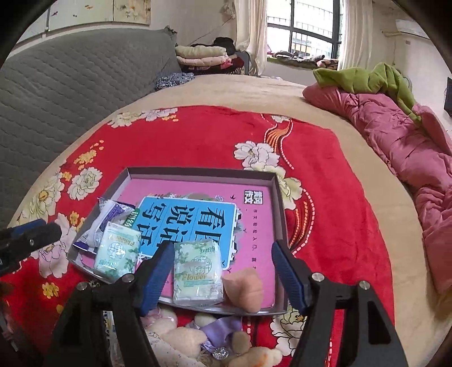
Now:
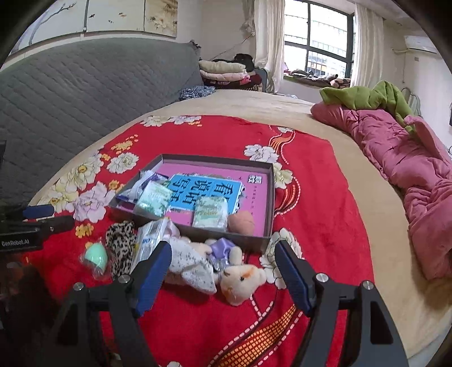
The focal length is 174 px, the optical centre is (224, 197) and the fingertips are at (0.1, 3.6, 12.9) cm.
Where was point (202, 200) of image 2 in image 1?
[182, 251]
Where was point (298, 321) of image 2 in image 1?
out of view
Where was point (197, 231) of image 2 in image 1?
[183, 309]
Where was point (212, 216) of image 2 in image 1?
[200, 282]
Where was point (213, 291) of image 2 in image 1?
out of view
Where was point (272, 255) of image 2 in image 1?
[288, 322]
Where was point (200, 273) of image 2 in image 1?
out of view
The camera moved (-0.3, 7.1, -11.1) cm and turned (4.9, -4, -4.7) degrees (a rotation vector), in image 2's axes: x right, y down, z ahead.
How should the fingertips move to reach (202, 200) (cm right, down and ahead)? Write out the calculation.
In image 1: (182, 251)
Lens distortion: small
With the camera's turn undone = (182, 251) rotated by (-4.9, 4, 4.7) degrees = (189, 264)
Shift in y = 264 - 200 = 64 px
Pixels from centre = 264 - 197 = 67 px
Depth = (focal length · move down - pixels from centre · move ahead) / shift = (174 · 7.1 - 67 · (-11.1)) / 64 = (1235.4 - (-743.7)) / 64 = 1979.1 / 64 = 30.9 cm
Right of the camera = (x - centre x) · depth / focal length = (202 - 224) · 30.9 / 174 = -3.9 cm
Down from the camera = (y - centre y) · depth / focal length = (200 - 197) · 30.9 / 174 = 0.5 cm
From the fingertips = (right, down, depth) - fingertips = (-3.9, 0.5, 30.9) - (0.1, 3.6, 12.9) = (-4.0, -3.1, 18.0) cm
Between the fingers? no
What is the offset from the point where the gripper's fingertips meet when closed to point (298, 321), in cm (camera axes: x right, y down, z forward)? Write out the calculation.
In image 1: out of view, so can't triangulate
Depth by eye ≈ 15.7 cm
Right of the camera ≈ 9.0 cm
Down from the camera ≈ 15.0 cm
From the fingertips = (right, down, depth) - fingertips = (9.0, 15.0, 15.7) - (0.1, 3.6, 12.9) = (8.9, 11.4, 2.8) cm
Between the fingers? no
